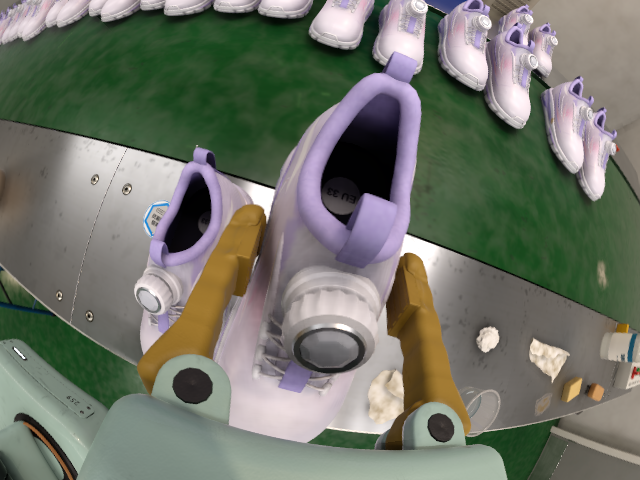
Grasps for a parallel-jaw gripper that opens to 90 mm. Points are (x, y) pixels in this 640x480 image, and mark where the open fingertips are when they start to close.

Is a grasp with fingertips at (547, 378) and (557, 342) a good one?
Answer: Yes

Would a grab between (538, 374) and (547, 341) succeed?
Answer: Yes

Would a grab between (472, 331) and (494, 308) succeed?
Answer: No

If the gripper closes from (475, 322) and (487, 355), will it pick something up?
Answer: Yes

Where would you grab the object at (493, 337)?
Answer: [[478, 358], [488, 318]]

